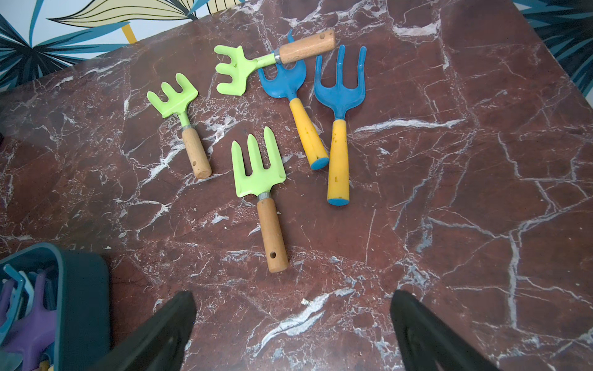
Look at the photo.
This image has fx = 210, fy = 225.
Projected onto the approach axis, the distance from the fingertips to the blue fork at [340, 98] comes to 10 inches.
Per the wrist feed, pointing the jaws at the blue fork at [340, 98] needs a move up.
